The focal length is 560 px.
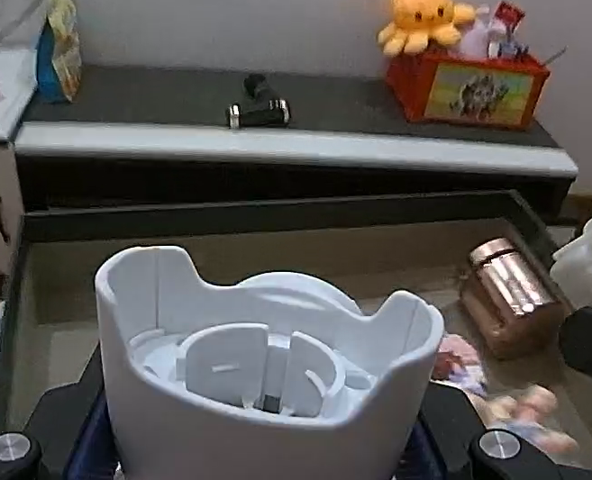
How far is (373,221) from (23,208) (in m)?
0.895

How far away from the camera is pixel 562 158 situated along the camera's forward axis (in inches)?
45.73

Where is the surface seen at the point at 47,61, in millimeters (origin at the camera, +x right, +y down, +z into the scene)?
(-491, -350, 982)

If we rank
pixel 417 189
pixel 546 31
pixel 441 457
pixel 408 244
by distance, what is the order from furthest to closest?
pixel 546 31
pixel 417 189
pixel 408 244
pixel 441 457

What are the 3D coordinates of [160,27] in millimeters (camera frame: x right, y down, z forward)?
(-302, -480, 1166)

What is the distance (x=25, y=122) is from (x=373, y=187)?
0.693 meters

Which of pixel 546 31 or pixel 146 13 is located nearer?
pixel 146 13

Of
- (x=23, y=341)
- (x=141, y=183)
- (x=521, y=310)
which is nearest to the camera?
(x=23, y=341)

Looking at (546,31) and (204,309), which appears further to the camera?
(546,31)

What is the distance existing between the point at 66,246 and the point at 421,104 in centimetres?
102.6

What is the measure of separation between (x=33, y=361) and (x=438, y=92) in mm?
1073

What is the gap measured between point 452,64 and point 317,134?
13.23 inches

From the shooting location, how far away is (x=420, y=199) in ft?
1.005

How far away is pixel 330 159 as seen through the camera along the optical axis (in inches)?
40.00

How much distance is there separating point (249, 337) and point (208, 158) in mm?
909

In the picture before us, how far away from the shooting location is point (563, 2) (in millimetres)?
1246

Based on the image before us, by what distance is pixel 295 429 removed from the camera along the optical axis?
0.074 meters

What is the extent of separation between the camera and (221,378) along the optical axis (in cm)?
9.8

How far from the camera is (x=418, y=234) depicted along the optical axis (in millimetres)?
317

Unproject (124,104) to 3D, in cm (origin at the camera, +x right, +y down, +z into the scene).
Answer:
(-34.6, -27.4, 106.5)

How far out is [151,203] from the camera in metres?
1.035

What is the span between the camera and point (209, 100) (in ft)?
3.667
